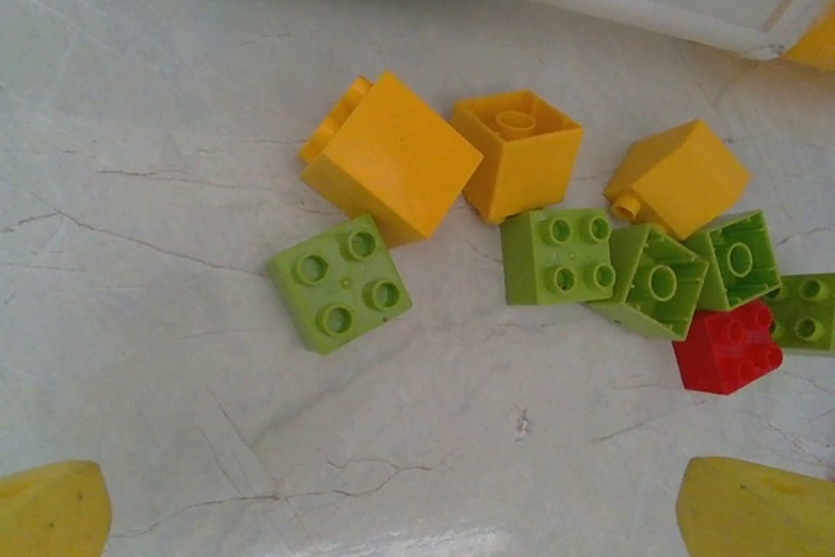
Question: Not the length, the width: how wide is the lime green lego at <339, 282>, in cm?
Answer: Around 3.3 centimetres, I'd say.

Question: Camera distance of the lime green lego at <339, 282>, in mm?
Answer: Maybe 165 millimetres.

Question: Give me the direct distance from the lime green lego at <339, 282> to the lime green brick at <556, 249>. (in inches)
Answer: Around 3.0 inches.

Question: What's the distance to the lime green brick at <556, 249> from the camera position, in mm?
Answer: 191 millimetres, roughly.

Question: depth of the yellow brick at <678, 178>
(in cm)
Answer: 20.4 centimetres, roughly.

